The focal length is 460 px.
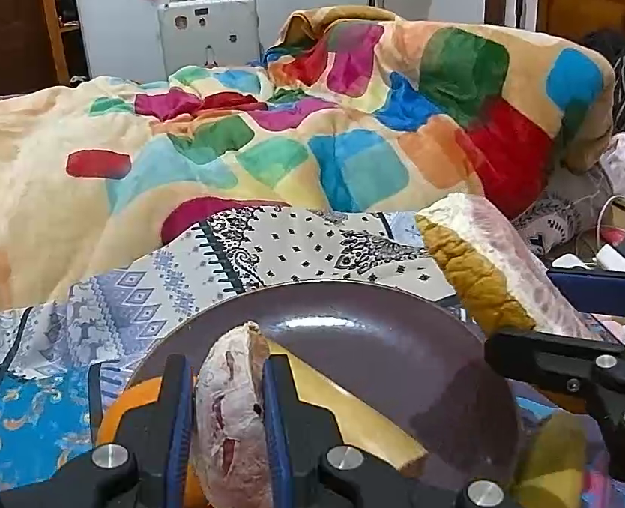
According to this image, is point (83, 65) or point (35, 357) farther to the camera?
point (83, 65)

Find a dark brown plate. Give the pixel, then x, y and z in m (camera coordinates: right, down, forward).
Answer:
(387,339), at (0.043, 0.048, 0.257)

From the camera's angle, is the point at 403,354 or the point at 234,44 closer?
the point at 403,354

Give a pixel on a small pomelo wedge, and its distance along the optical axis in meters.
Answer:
[234, 448], 0.101 meters

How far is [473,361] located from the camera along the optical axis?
0.23 metres

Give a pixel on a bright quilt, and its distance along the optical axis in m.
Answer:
[229, 159], 0.547 m

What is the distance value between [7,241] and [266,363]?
408 millimetres

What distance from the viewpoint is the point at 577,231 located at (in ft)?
2.17

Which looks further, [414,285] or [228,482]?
[414,285]

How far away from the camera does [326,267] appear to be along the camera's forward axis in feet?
1.28

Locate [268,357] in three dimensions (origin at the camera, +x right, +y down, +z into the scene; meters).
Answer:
(-0.011, 0.027, 0.119)

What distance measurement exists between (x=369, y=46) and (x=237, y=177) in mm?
434

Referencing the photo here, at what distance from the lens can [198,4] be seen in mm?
1404

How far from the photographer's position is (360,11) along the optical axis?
0.95 metres

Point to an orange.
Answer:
(114, 417)

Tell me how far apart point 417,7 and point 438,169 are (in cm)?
164.1

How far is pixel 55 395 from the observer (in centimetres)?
22.2

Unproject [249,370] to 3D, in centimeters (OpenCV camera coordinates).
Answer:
(-1.6, 3.0, 11.6)

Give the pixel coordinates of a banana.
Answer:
(349, 422)

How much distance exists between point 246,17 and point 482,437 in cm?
159.8

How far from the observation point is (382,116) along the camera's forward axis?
2.229 feet

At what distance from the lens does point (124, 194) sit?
0.43 m
